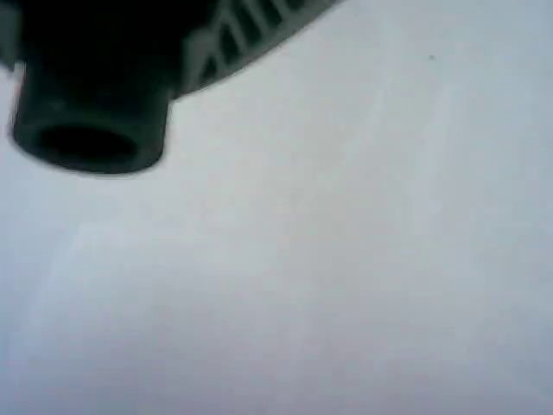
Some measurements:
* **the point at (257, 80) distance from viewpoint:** 0.192 metres
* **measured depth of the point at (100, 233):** 0.212 metres
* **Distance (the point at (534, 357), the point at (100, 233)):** 0.250 metres
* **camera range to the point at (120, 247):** 0.213 metres
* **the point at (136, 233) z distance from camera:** 0.211 metres
